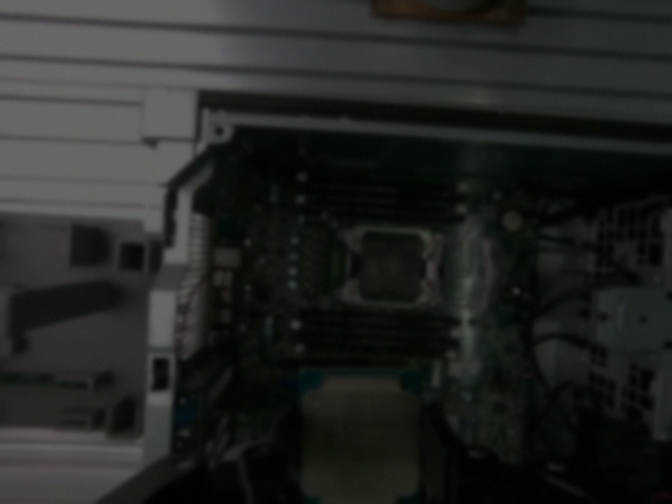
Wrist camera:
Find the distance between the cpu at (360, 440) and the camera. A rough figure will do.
15 centimetres

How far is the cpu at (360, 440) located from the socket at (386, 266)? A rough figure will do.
26 centimetres

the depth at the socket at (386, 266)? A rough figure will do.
40 centimetres

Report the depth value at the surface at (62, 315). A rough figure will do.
33 centimetres

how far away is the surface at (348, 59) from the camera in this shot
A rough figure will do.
41 centimetres

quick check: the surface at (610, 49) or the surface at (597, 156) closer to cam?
the surface at (597, 156)

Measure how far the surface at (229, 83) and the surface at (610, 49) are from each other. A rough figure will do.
39 centimetres

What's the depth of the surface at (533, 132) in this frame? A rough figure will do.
25 centimetres

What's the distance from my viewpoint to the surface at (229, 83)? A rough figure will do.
41 centimetres

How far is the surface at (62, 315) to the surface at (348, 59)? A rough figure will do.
35 centimetres

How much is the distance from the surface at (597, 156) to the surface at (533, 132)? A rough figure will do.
6 centimetres

